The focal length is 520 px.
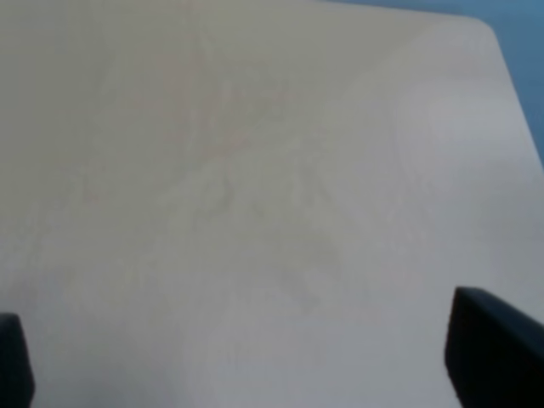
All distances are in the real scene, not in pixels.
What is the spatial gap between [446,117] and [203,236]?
0.884ft

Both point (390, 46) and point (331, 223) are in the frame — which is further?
point (390, 46)

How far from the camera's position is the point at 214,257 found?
1.344ft

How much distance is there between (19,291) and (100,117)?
0.178 meters

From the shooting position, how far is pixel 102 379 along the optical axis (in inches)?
13.84

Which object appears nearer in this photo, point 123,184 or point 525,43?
point 123,184

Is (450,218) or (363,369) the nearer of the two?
(363,369)

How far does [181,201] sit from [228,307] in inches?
4.11

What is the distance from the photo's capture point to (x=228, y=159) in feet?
1.528

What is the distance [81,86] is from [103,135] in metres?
0.068

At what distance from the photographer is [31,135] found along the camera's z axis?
0.463 meters

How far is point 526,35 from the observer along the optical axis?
0.644 meters

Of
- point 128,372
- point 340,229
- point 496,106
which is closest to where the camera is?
point 128,372

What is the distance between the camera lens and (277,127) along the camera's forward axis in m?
0.492

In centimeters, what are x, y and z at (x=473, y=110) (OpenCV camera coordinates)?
(19.5, -10.3, 52.3)

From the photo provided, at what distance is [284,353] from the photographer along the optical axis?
0.371 m

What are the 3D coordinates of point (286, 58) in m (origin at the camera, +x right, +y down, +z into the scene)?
(0.009, -0.164, 0.547)

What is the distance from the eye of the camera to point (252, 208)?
43.8 cm

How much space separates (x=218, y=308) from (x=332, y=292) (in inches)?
3.47

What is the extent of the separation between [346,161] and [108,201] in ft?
0.690

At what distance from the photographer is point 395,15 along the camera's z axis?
0.600 metres

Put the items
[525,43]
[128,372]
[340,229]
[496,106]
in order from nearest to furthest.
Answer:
[128,372] < [340,229] < [496,106] < [525,43]

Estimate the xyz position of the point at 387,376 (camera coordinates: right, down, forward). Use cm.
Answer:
(7.7, 11.3, 36.7)
